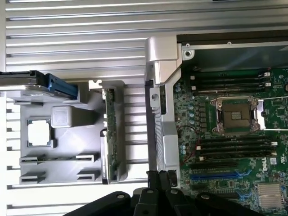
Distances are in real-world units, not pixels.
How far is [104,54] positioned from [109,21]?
74 mm

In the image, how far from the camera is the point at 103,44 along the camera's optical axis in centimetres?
38.4

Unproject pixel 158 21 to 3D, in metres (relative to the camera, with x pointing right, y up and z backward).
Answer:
(0.033, 0.194, -0.386)

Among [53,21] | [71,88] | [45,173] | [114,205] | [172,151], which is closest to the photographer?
[114,205]

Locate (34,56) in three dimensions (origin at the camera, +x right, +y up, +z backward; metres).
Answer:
(-0.239, 0.116, -0.384)

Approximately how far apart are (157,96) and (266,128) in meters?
0.271

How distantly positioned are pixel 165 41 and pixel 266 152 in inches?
11.84

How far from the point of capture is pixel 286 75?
359 millimetres

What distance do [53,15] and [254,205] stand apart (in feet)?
1.898

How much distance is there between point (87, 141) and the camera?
0.367 m

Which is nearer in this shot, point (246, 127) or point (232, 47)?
point (232, 47)

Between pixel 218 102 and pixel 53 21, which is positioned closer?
pixel 218 102

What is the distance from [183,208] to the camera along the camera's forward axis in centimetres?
8.3

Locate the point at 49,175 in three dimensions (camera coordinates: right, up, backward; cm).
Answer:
(-19.4, -13.5, -36.3)

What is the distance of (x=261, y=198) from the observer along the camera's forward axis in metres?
0.345

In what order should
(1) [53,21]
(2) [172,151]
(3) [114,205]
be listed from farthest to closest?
1. (1) [53,21]
2. (2) [172,151]
3. (3) [114,205]

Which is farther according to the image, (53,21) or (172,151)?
(53,21)

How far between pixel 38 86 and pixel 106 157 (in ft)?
0.476

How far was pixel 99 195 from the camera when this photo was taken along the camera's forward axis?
36.6 centimetres

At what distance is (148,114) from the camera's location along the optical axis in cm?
35.9

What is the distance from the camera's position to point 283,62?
1.036 feet

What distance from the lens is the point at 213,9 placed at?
1.275ft

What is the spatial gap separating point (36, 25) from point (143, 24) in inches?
9.27
